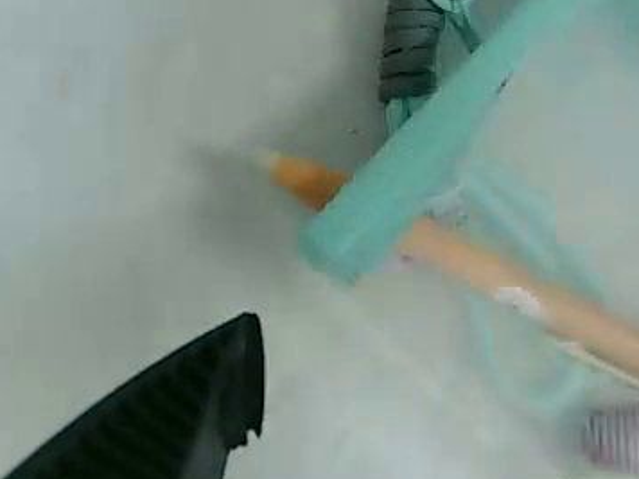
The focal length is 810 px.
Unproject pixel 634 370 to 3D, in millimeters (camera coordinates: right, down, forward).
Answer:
(86, 36, 228)

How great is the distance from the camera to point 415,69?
23.3cm

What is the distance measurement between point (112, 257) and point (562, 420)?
0.453ft

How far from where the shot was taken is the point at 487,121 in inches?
9.75

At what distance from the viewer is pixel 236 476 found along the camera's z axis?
233mm

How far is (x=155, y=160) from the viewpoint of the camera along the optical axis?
0.242 meters

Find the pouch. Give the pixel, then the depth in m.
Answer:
(442, 144), 0.216 m

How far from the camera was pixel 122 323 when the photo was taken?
0.236 metres

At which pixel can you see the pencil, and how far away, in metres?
(514, 287), 0.227 metres

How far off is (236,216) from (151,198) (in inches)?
1.01

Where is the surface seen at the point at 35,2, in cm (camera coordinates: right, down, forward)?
(-8.7, -7.3, 24.5)

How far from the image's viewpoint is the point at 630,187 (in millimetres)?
249

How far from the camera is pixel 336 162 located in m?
0.244

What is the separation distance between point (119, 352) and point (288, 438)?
0.178 feet

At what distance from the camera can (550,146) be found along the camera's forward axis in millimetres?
248

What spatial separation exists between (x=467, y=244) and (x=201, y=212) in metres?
0.078
